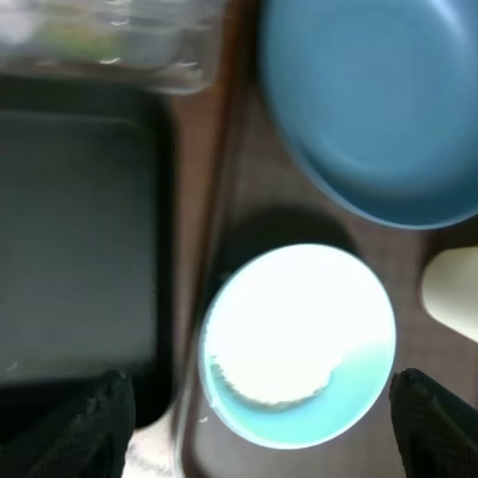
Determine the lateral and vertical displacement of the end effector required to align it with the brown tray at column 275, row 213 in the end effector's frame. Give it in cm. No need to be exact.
right 1 centimeter / down 4 centimeters
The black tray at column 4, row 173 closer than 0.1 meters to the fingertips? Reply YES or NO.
NO
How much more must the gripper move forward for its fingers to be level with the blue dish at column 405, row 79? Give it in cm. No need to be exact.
27 centimeters
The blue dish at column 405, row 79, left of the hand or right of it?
right
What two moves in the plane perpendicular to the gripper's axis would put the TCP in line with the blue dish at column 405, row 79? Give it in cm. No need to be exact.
right 11 centimeters / up 4 centimeters
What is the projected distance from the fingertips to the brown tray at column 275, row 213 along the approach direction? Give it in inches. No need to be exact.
8 inches
